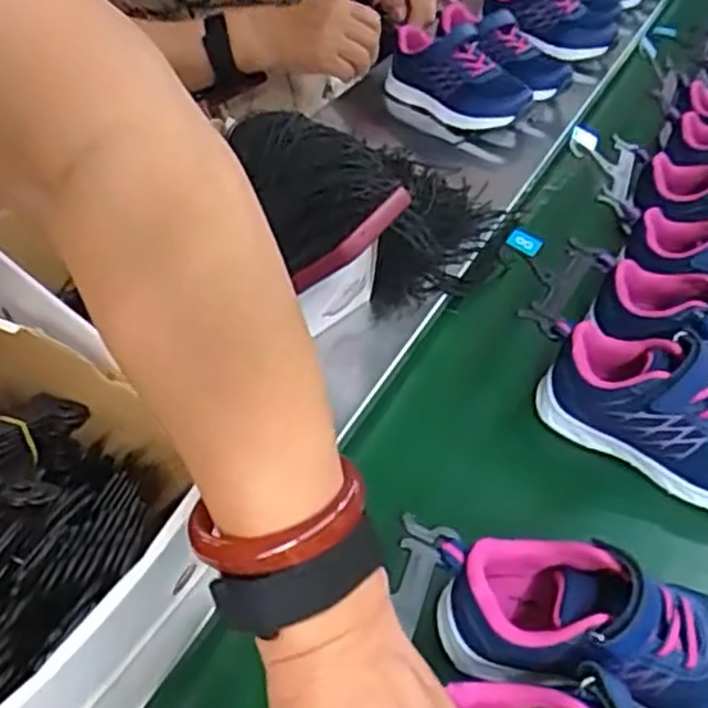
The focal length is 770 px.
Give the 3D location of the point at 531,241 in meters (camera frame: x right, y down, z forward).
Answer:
(0.131, -0.084, 0.572)

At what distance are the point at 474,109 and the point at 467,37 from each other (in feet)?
0.242

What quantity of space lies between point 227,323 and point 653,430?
1.132ft

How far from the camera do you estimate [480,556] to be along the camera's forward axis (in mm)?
397

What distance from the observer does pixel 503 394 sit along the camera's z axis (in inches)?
23.18

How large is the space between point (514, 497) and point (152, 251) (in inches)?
14.70

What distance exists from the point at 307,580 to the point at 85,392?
21.1 cm

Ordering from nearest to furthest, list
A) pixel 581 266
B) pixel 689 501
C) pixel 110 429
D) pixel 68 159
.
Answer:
pixel 68 159
pixel 110 429
pixel 689 501
pixel 581 266

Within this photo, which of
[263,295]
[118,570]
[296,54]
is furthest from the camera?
[296,54]

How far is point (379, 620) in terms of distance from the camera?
303 mm

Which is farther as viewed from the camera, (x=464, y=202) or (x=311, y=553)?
(x=464, y=202)

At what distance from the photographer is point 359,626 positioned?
0.295m

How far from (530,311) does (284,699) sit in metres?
0.327

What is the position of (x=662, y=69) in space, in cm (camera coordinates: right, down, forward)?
(29.9, -27.7, 75.1)

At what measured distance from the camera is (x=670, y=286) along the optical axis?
1.914 ft

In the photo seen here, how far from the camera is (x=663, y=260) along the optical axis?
604mm

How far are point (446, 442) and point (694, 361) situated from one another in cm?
18.4

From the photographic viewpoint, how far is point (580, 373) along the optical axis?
0.518 metres

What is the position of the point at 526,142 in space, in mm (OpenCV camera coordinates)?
(186, -229, 833)

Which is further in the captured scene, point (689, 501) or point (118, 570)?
point (689, 501)

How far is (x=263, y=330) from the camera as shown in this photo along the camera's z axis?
10.10 inches

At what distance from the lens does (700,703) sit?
38.5 cm
